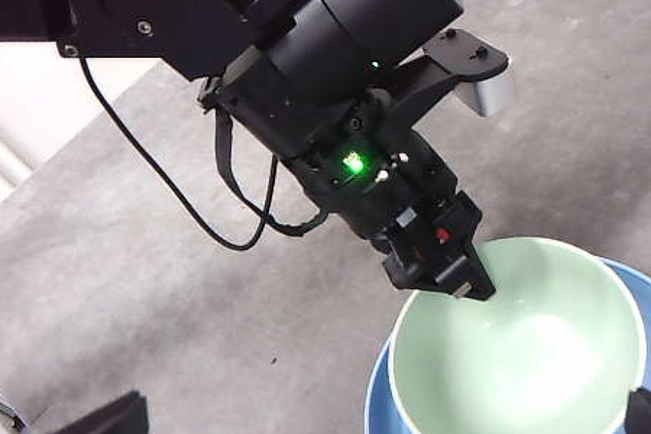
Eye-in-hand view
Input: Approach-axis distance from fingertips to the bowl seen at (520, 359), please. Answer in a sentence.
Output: Along the gripper's pointing direction, the bowl seen at (520, 359) lies ahead of the fingertips by 9.1 inches.
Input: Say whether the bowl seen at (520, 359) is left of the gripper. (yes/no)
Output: No.
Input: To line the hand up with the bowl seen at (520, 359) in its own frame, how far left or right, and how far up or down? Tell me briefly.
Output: It's 3.1 inches to the right and 4.9 inches down.
